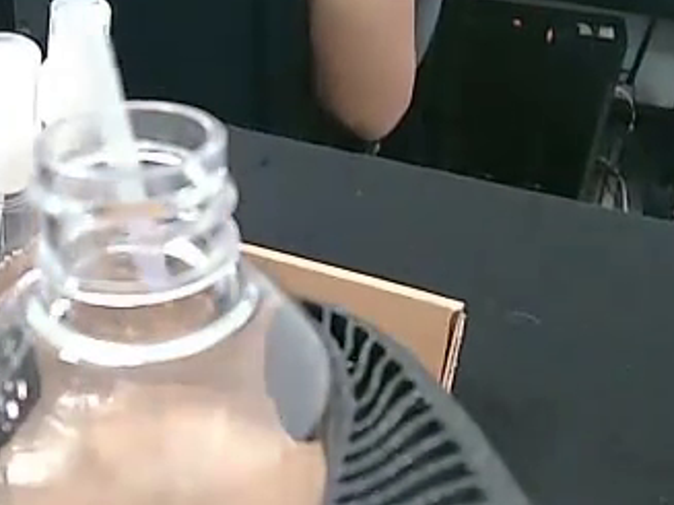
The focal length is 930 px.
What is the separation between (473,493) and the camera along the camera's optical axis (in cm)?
9.4

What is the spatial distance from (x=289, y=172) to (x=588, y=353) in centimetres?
15.8

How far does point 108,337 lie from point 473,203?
1.166 ft

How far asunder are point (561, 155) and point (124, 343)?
1.692m

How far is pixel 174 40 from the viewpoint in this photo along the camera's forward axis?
69.4cm

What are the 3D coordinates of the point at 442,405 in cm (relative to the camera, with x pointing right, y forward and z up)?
(1.1, 10.5, -1.6)

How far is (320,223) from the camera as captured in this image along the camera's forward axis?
421 millimetres

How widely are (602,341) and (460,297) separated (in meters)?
0.054

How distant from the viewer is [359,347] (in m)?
0.115

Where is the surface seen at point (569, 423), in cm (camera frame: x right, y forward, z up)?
(7.8, 34.4, -5.7)

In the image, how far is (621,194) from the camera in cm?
180.0

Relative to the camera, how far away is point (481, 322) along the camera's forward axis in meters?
0.380

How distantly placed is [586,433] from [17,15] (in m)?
0.455

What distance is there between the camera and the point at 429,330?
0.315m

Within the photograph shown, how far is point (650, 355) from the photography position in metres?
0.376

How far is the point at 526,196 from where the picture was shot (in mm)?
453

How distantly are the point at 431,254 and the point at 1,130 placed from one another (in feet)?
0.720

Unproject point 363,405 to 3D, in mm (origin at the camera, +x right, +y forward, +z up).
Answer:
(3, 106, -16)
